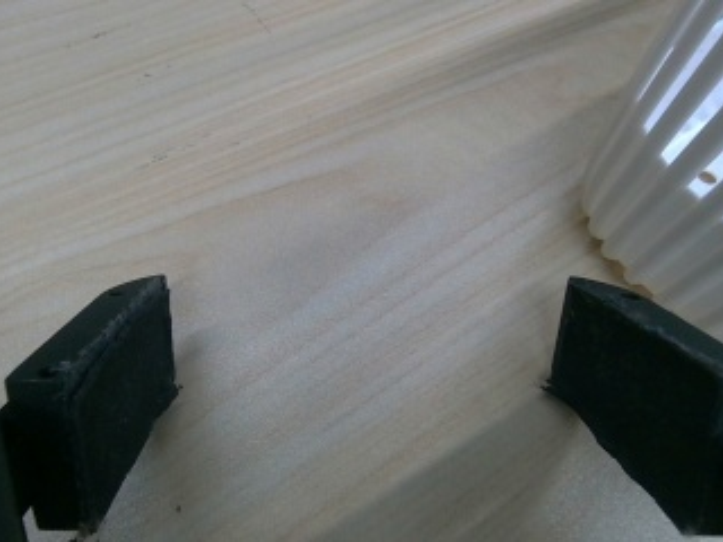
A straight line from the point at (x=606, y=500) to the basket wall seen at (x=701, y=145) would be 7.3 cm long.
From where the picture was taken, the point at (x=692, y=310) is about 11.5 cm away.
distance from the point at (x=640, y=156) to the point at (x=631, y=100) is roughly 1.3 cm
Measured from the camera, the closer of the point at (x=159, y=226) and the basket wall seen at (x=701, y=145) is the basket wall seen at (x=701, y=145).
